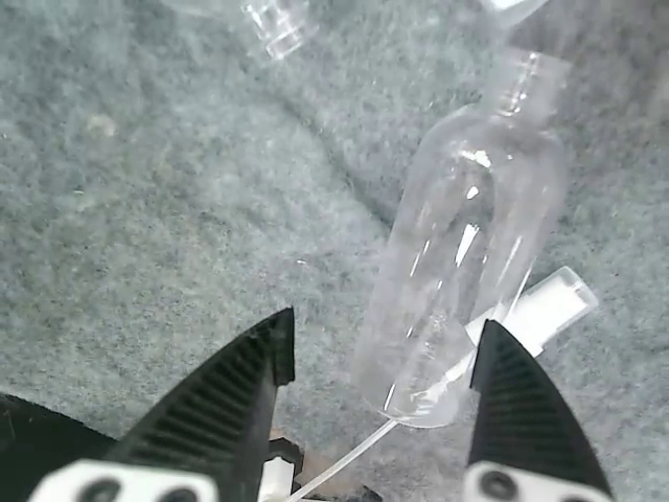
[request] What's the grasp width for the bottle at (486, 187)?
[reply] 5.2 centimeters.
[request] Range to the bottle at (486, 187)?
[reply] 15.5 centimeters.
